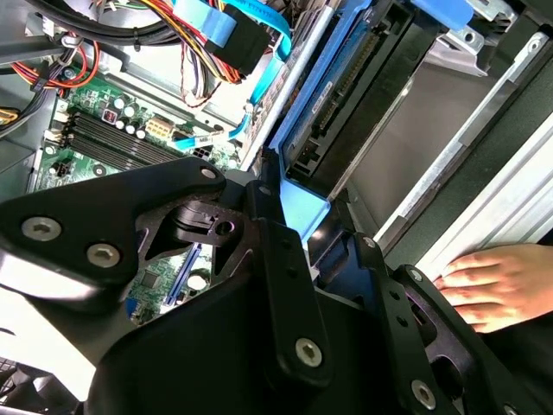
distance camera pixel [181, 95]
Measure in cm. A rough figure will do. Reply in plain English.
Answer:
The depth is 29 cm.
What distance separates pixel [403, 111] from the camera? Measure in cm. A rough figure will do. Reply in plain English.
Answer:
Estimated at 26 cm.
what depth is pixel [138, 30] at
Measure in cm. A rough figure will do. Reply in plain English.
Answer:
Approximately 23 cm.
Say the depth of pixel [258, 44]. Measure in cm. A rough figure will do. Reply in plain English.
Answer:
Close to 10 cm.
